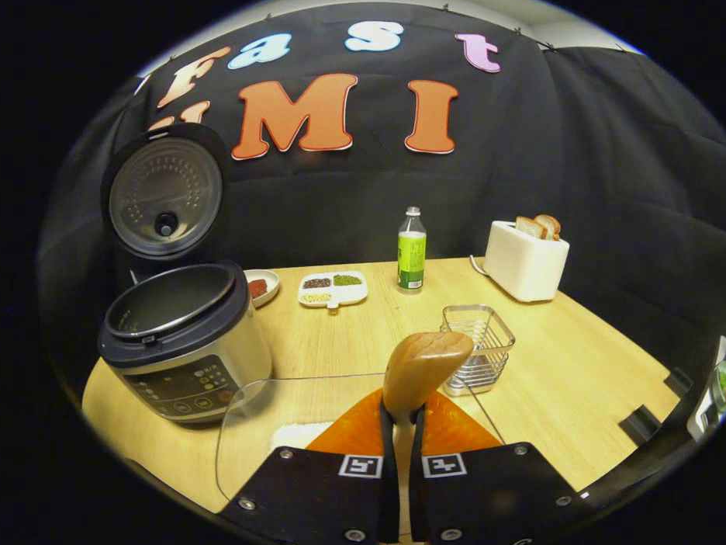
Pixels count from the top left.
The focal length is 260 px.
What distance separates the green bottle at pixel (411, 249) from the camera? (in cm) Answer in a sentence.
=> The camera is separated from the green bottle at pixel (411, 249) by 53.1 cm.
Which of the worktop at pixel (568, 373) and the spot at (541, 352) is at the greater distance from the camera? Answer in a sentence.
=> From the camera's viewpoint, the farther of the worktop at pixel (568, 373) and the spot at (541, 352) is the spot at (541, 352).
Where along the depth axis is the toaster at pixel (525, 261), counting from the camera? (in cm) Answer in a sentence.
=> The camera sees the toaster at pixel (525, 261) at a depth of 44.1 cm.
